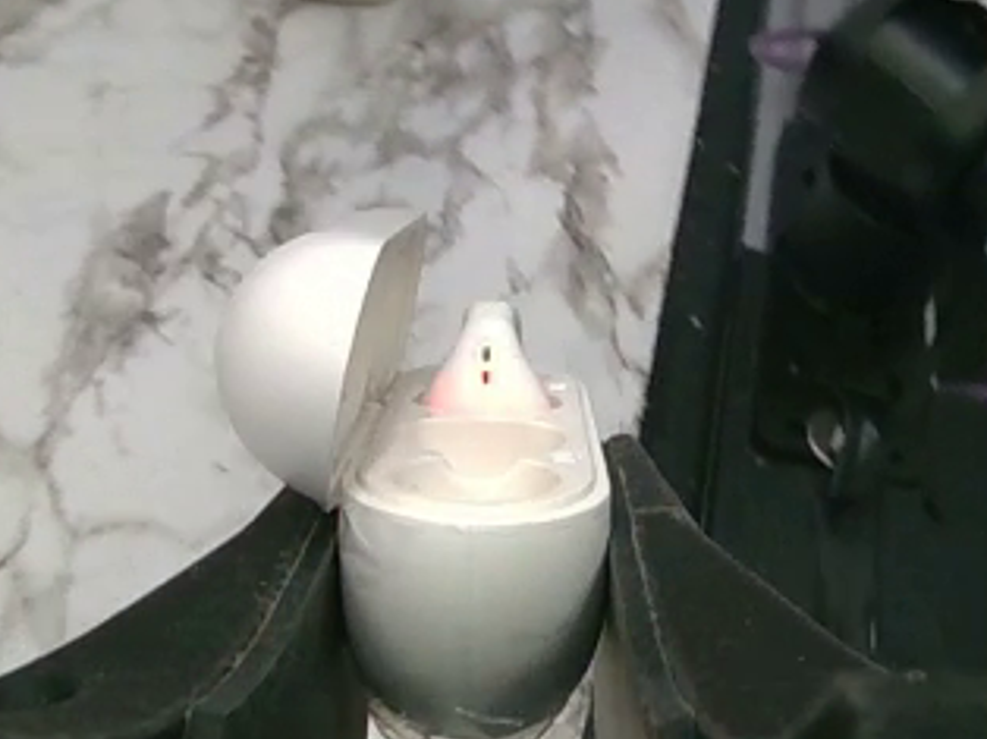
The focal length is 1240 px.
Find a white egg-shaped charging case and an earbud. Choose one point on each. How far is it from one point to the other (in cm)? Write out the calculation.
White egg-shaped charging case: pixel (463, 470), depth ~ 10.5 cm
Earbud: pixel (485, 375), depth ~ 12.0 cm
Gap across the image ~ 0.7 cm
Depth gap = 12.0 - 10.5 = 1.5 cm
Straight-line distance = sqrt(gap across the image**2 + depth gap**2) = sqrt(0.7**2 + 1.5**2) = 1.7 cm
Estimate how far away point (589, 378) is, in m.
0.48
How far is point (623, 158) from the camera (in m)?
0.57
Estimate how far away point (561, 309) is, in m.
0.50
